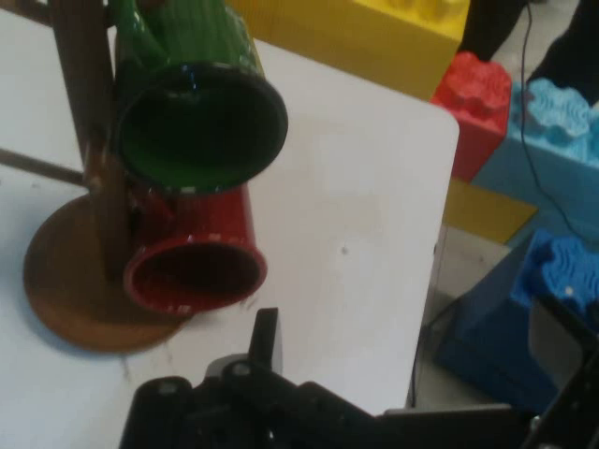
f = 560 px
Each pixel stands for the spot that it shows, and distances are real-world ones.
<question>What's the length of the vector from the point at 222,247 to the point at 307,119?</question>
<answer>That's roughly 21.4 centimeters.</answer>
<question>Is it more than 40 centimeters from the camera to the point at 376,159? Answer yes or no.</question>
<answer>Yes</answer>
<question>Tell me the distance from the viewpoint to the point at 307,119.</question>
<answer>Roughly 61.2 centimeters.</answer>
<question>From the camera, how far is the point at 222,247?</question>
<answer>I'd estimate 45.9 centimeters.</answer>
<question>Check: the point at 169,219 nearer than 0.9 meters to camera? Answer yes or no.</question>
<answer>Yes</answer>
